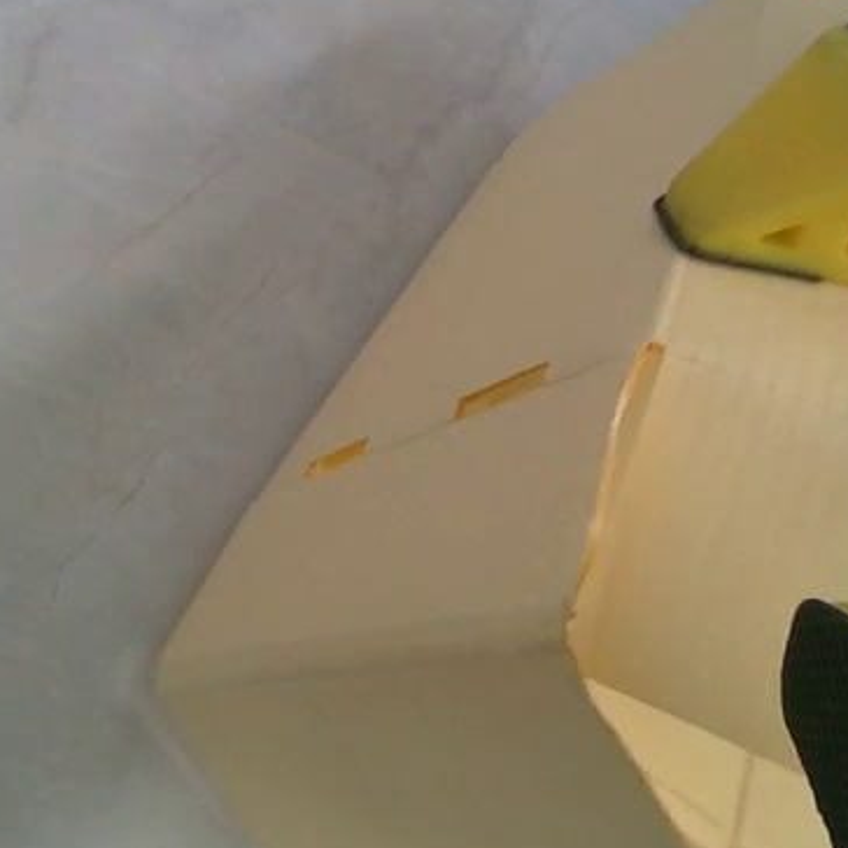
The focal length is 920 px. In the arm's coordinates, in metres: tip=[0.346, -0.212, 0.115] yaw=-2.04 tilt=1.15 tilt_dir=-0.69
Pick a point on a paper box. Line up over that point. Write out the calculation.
Paper box: at (485, 632)
Going straight down, the gripper lands at: (111, 801)
Error right in the image ≈ 0.022 m
Error up in the image ≈ 0.008 m
Image right, in the arm's axes = (cos(yaw), sin(yaw)) = (cos(-2.04), sin(-2.04)) = (-0.452, -0.892)
Image up, in the arm's axes = (-sin(yaw), cos(yaw)) = (0.892, -0.452)
Move = error right × image right + error up × image up = 0.022 × (-0.452, -0.892) + 0.008 × (0.892, -0.452) = (-0.003, -0.023) m
Goal = tip + move = (0.346, -0.212) + (-0.003, -0.023) = (0.343, -0.235) m
Distance to move = √((-0.003)² + (-0.023)²) = 0.023 m
Already lined up (within 0.02 m)? 0.023 ≥ 0.02, so no
